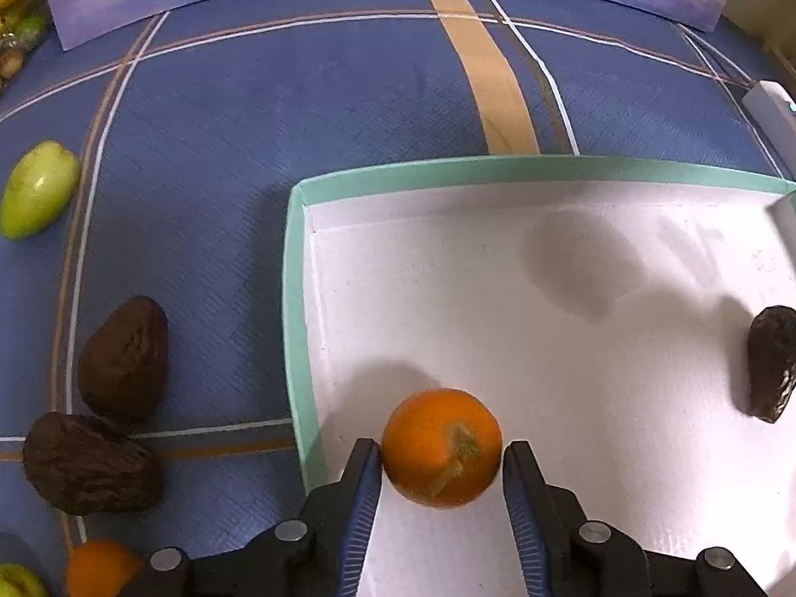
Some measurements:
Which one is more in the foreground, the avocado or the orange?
orange
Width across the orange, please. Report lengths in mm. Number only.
32
